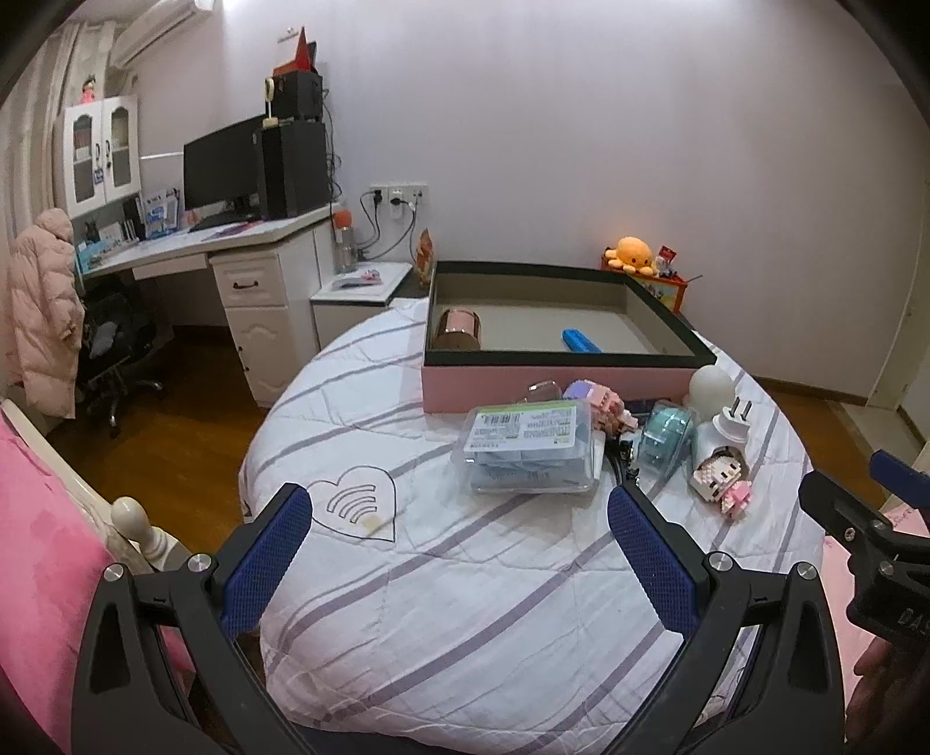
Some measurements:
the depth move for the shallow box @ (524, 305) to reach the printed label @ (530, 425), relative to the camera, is closer
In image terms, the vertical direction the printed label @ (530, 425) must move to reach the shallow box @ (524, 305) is up.
